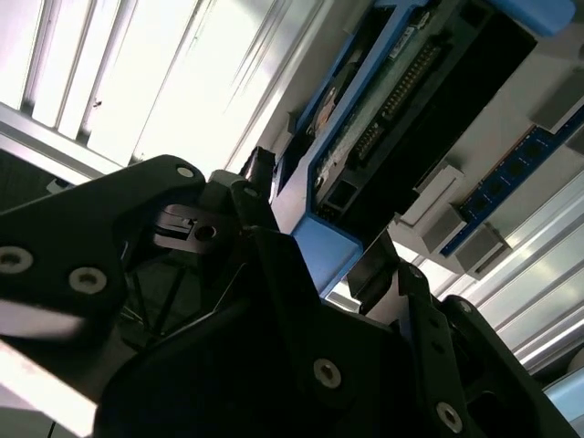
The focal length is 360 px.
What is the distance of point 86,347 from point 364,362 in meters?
0.056

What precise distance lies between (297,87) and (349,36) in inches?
1.72

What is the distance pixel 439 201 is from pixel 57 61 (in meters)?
0.281

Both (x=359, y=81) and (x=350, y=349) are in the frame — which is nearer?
(x=350, y=349)

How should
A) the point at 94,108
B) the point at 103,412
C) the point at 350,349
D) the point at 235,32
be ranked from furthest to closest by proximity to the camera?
the point at 94,108, the point at 235,32, the point at 350,349, the point at 103,412

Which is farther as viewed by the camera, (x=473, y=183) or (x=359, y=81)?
(x=473, y=183)

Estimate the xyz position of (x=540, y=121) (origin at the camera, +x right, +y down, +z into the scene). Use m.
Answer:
(0.166, -0.063, 0.237)

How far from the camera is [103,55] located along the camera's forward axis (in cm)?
23.5

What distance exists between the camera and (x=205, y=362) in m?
0.066

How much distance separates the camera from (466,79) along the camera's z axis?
0.089 m

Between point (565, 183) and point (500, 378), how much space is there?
23.5cm

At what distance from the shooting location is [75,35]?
0.751 ft

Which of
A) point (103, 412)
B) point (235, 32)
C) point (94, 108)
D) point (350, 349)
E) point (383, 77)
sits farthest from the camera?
point (94, 108)

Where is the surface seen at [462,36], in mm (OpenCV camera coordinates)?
(41, -43, 86)

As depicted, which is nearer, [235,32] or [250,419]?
[250,419]

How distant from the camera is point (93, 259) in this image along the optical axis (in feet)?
0.220

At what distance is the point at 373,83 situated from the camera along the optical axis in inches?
4.62

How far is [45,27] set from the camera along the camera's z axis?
0.227 m

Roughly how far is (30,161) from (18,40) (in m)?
0.087

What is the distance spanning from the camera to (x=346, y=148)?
11.2 centimetres

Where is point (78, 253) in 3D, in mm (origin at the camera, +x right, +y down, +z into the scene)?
(-40, 7, 67)

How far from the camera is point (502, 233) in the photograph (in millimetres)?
287

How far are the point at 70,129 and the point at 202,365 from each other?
25.9 centimetres
